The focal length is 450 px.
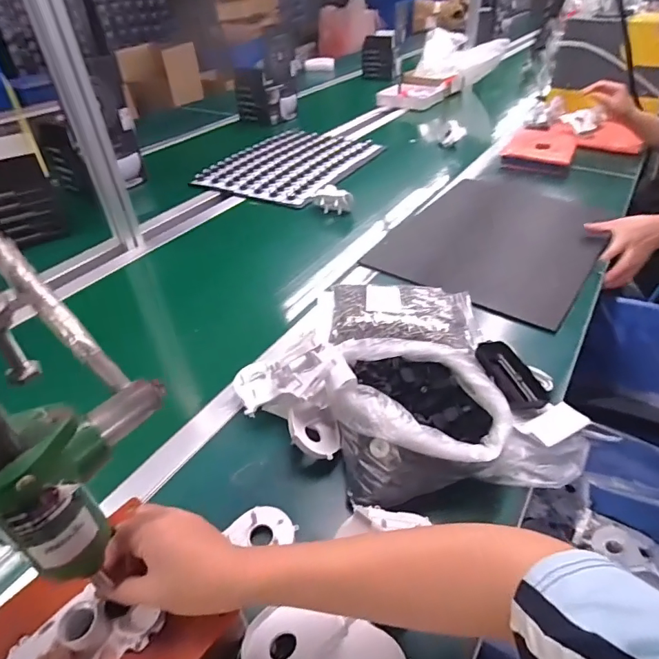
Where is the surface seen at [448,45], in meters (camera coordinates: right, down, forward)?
(0.456, -1.090, 1.712)

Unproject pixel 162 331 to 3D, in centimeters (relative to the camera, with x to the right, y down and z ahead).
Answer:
(-39.4, 0.4, 105.1)

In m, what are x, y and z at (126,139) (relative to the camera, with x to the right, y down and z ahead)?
(-0.497, -0.465, 1.093)

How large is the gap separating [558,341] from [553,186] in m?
0.621

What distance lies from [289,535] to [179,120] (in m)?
2.592

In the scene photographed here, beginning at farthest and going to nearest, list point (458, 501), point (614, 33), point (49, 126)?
point (614, 33) > point (49, 126) > point (458, 501)

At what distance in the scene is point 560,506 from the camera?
78.8 centimetres

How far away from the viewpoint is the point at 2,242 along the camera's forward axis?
318 mm

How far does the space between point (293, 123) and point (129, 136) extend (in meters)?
0.694

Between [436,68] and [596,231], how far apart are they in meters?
1.173

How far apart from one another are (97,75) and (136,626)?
3.506 ft

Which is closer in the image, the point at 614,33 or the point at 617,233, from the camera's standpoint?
the point at 617,233

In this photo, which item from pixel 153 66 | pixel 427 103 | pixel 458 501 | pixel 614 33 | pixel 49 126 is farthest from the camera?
pixel 153 66

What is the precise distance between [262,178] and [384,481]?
0.907 meters

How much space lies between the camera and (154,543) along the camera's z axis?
319 millimetres

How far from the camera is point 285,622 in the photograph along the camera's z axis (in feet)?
1.243

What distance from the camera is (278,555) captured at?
33.6cm

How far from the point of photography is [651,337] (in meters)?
1.000

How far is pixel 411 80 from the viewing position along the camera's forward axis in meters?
1.702

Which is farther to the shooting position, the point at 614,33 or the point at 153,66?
the point at 153,66

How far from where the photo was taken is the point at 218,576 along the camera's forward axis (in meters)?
0.316

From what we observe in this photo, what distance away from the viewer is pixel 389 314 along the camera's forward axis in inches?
25.37

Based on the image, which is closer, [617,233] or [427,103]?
[617,233]
